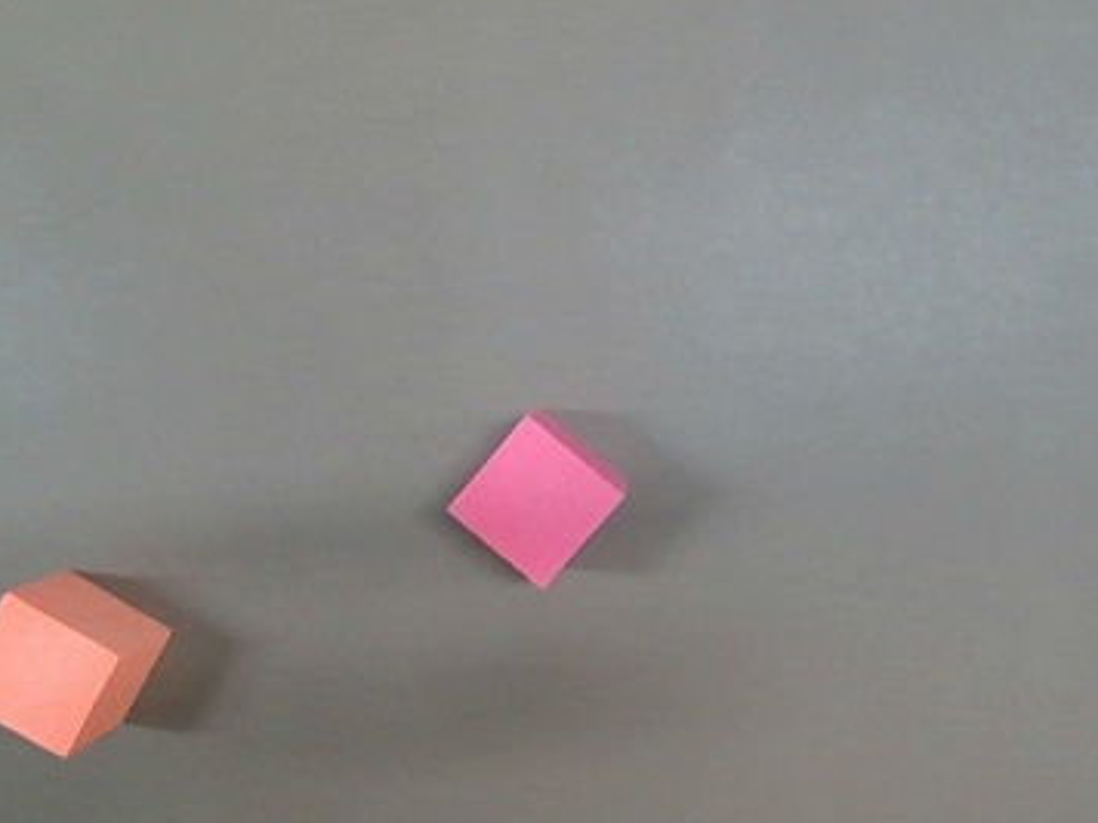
Input: How much jaw opening does the pink block @ column 544, row 491 require in cm?
Output: 5.9 cm.
Input: Report the depth value at the orange block @ column 63, row 655. Report lengths in cm.
Output: 56.9 cm.
Input: distance from the orange block @ column 63, row 655 to the pink block @ column 544, row 491 in cm?
Output: 24.6 cm.
